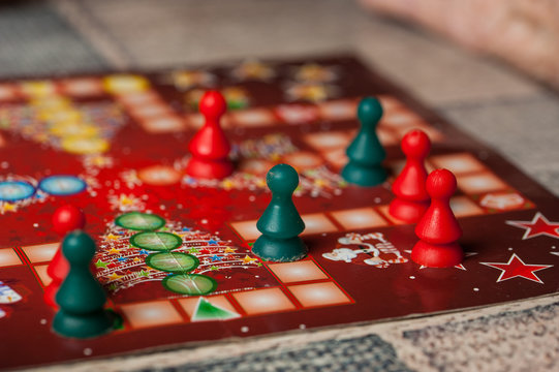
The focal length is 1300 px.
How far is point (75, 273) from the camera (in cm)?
29.4
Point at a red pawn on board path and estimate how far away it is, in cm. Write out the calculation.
Pixel: (58, 261)
Edges: (49, 305), (71, 206)
Span in the image = √((71 - 49)² + (305 - 206)²) = 101 px
Real span ≈ 2.4 cm
Depth = focal length × real span / span in the image = 1300 × 2.4 / 101 = 30.9 cm
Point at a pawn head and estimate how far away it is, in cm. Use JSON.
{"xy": [79, 248], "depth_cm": 29.1}
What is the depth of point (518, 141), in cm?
43.2
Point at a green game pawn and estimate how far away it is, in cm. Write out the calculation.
Pixel: (81, 292)
Edges: (76, 230), (83, 337)
Span in the image = √((83 - 76)² + (337 - 230)²) = 107 px
Real span ≈ 2.4 cm
Depth = focal length × real span / span in the image = 1300 × 2.4 / 107 = 29.2 cm
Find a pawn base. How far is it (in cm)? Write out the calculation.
Pixel: (82, 324)
Edges: (53, 324), (112, 323)
Span in the image = √((112 - 53)² + (324 - 323)²) = 59 px
Real span ≈ 1.3 cm
Depth = focal length × real span / span in the image = 1300 × 1.3 / 59 = 28.6 cm
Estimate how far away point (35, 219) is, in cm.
35.1
